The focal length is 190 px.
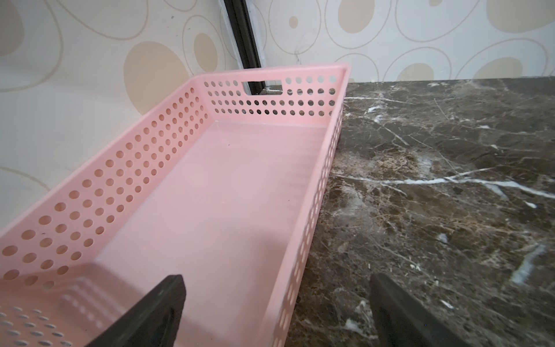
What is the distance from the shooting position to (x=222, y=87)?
31.2cm

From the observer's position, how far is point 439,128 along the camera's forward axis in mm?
248

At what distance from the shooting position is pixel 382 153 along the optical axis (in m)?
0.24

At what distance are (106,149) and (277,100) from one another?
0.713 feet

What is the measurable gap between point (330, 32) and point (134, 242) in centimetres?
43.6

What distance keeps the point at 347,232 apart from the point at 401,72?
331mm

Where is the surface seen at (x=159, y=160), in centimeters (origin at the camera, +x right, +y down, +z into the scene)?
(-16.2, -1.7, 27.2)

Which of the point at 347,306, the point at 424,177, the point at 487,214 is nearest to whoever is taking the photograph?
the point at 347,306

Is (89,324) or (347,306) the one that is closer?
(347,306)

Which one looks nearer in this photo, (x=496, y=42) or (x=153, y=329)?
(x=153, y=329)

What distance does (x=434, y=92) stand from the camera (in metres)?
0.29

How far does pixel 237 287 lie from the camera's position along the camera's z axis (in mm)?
167

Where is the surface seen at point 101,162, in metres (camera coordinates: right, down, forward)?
(-0.189, -0.011, 0.211)

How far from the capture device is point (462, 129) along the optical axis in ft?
0.78

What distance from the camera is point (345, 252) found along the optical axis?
0.573ft

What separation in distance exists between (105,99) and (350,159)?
0.29 m

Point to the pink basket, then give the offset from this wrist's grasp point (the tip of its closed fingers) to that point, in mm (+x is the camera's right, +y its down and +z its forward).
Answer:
(120, 180), offset (-183, -43, 134)

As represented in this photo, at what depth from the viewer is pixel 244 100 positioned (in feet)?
1.02
